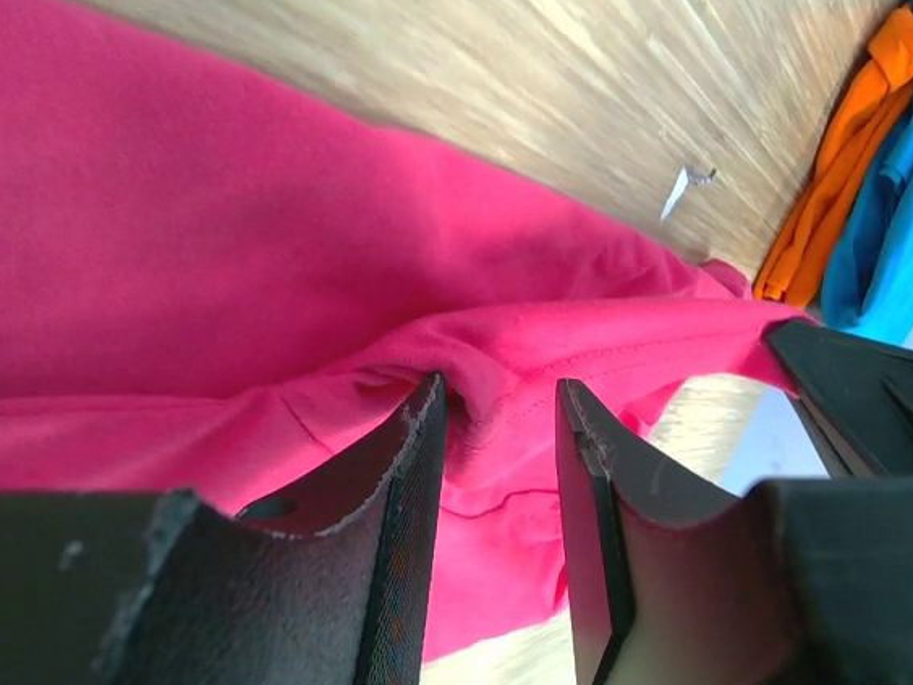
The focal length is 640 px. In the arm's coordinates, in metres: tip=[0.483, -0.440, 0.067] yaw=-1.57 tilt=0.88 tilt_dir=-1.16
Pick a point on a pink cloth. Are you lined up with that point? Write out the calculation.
Pink cloth: at (242, 266)
Where the gripper would land if lowered vertically: (471, 368)
Error right in the picture: about -0.037 m
Error up in the picture: about 0.033 m
Picture right, in the arm's axes = (cos(yaw), sin(yaw)) = (cos(-1.57), sin(-1.57)) = (0.001, -1.000)
Picture up, in the arm's axes = (-sin(yaw), cos(yaw)) = (1.000, 0.001)
Move = error right * picture right + error up * picture up = -0.037 * (0.001, -1.000) + 0.033 * (1.000, 0.001) = (0.033, 0.037) m
Goal = tip + move = (0.483, -0.440) + (0.033, 0.037) = (0.516, -0.403) m
Distance to move = sqrt(0.033^2 + 0.037^2) = 0.050 m
Lined up (within 0.02 m)? 0.050 >= 0.02, so no
